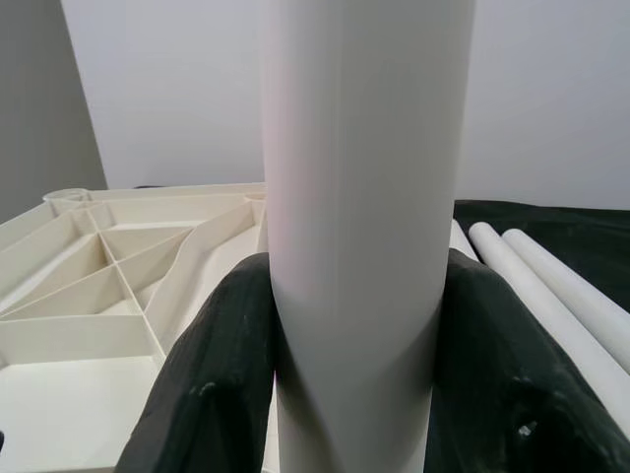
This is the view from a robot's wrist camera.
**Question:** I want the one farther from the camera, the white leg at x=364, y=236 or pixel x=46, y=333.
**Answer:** Pixel x=46, y=333.

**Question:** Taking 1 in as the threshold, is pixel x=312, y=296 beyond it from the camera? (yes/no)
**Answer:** Yes.

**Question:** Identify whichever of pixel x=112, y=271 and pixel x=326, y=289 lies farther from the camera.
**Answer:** Pixel x=112, y=271.

